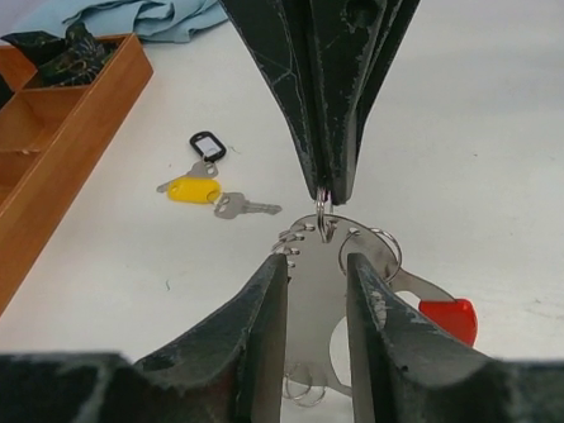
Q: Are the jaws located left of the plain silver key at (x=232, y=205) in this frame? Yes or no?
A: No
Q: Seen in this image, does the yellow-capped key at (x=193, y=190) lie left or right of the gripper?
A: Left
